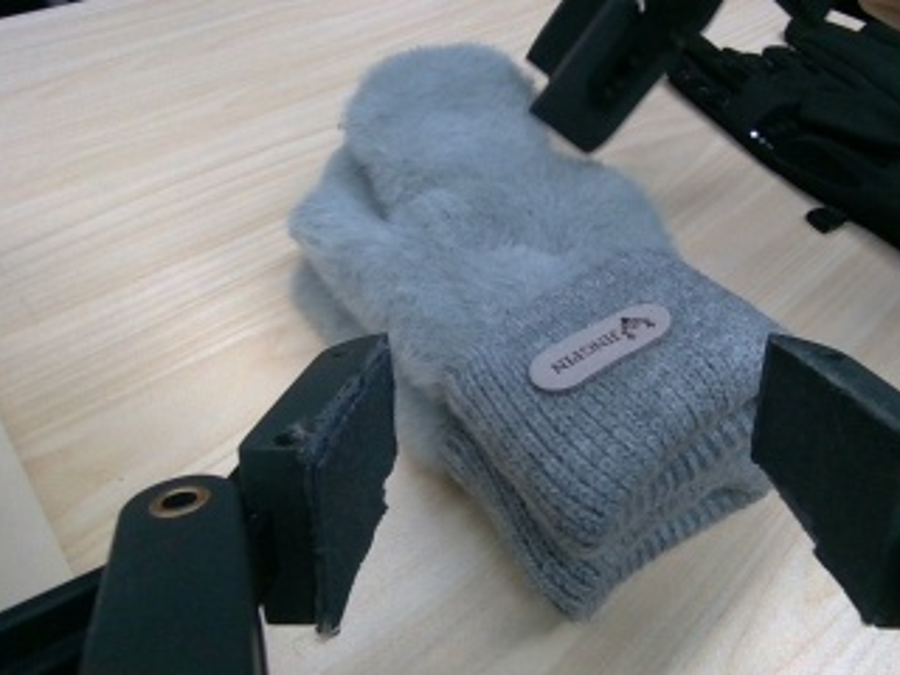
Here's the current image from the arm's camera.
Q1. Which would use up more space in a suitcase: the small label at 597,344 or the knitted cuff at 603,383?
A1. the knitted cuff

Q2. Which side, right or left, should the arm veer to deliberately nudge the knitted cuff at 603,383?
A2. right

